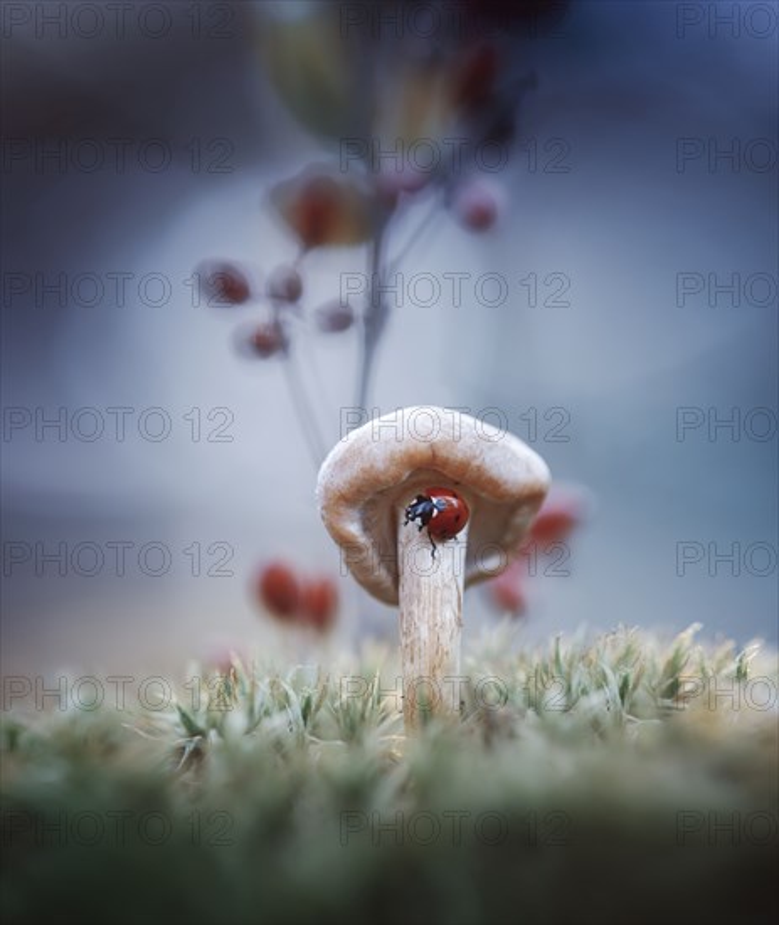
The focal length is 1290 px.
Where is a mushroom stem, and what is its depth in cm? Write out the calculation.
Pixel: (429, 623)
Edge pixels: (426, 530), (429, 717)
Size in pixels = √((429 - 426)² + (717 - 530)²) = 187 px
Actual size ≈ 2.2 cm
Depth = focal length · actual size / size in pixels = 1290 · 2.2 / 187 = 15.2 cm
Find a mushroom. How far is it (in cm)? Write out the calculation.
Pixel: (408, 547)
Edge pixels: (411, 729), (431, 406)
Size in pixels = √((431 - 411)² + (729 - 406)²) = 324 px
Actual size ≈ 3.7 cm
Depth = focal length · actual size / size in pixels = 1290 · 3.7 / 324 = 14.7 cm
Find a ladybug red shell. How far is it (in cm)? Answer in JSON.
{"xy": [438, 513], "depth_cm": 14.5}
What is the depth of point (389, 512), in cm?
15.4
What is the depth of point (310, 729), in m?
0.134
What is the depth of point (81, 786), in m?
0.105
